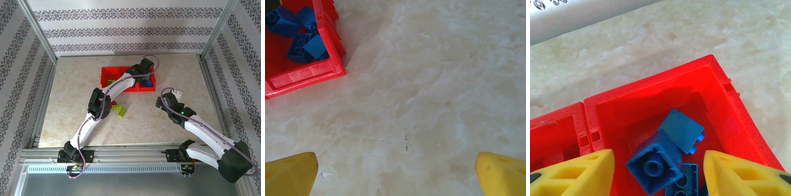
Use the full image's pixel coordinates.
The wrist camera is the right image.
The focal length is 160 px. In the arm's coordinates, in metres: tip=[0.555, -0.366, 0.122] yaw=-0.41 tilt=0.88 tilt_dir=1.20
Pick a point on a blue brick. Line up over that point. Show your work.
Blue brick: at (652, 167)
Going straight down, the gripper lands at: (660, 161)
Gap right in the image ≈ -0.007 m
Gap up in the image ≈ -0.004 m
Image right, in the arm's axes = (cos(yaw), sin(yaw)) = (cos(-0.41), sin(-0.41)) = (0.917, -0.399)
Image up, in the arm's axes = (-sin(yaw), cos(yaw)) = (0.399, 0.917)
Move = gap right × image right + gap up × image up = -0.007 × (0.917, -0.399) + (-0.004) × (0.399, 0.917) = (-0.008, -0.001) m
New position = tip + move = (0.555, -0.366) + (-0.008, -0.001) = (0.547, -0.367) m
Length of the move = √((-0.008)² + (-0.001)²) = 0.008 m
Lined up already (within 0.02 m)? 0.008 < 0.02, so yes
